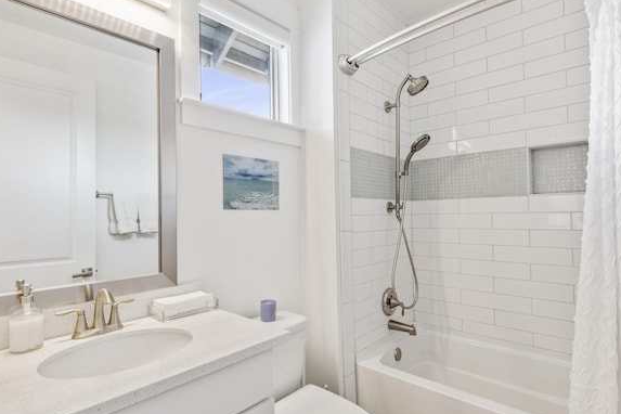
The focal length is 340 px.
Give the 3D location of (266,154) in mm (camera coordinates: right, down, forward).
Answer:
(-232, -273, 1778)

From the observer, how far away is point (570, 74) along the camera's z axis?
184cm

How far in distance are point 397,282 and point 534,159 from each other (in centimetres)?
108

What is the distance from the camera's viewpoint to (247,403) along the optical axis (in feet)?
3.24

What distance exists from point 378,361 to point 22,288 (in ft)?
5.24

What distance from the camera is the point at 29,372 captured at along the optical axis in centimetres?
83

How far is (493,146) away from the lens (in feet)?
6.85

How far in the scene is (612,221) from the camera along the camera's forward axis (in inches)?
46.5

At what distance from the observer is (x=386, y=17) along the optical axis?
7.43 ft

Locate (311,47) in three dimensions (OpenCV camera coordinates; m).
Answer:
(0.00, -0.89, 1.92)

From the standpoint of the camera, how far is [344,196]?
1.84 m

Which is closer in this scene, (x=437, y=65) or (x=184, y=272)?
(x=184, y=272)

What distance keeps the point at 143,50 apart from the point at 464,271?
2.12 metres

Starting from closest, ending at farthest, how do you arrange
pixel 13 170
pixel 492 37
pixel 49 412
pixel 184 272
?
pixel 49 412
pixel 13 170
pixel 184 272
pixel 492 37

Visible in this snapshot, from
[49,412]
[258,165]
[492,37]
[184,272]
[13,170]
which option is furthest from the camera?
[492,37]

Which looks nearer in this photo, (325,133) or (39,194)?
(39,194)

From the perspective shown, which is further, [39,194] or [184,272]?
[184,272]

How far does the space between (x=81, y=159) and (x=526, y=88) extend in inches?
87.7

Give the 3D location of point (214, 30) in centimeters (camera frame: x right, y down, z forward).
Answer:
(-47, -86, 166)

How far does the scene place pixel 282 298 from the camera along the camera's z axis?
1829 mm

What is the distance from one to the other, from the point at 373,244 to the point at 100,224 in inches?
54.9

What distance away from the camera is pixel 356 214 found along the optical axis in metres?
1.92

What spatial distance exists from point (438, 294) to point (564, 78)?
1.44 m
